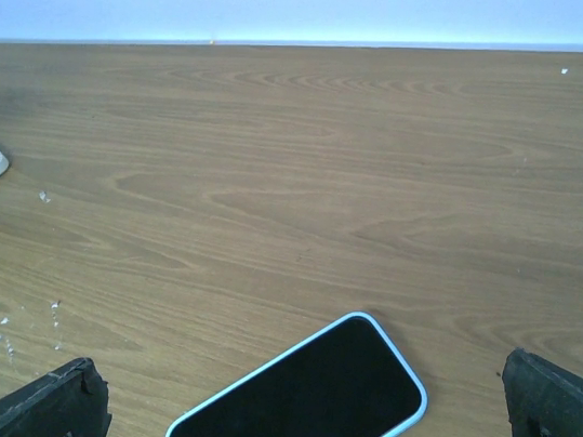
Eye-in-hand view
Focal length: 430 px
Operator: Would you say the phone at x=305, y=416 is less than 8 centimeters from the gripper's fingertips?
Robot: No.
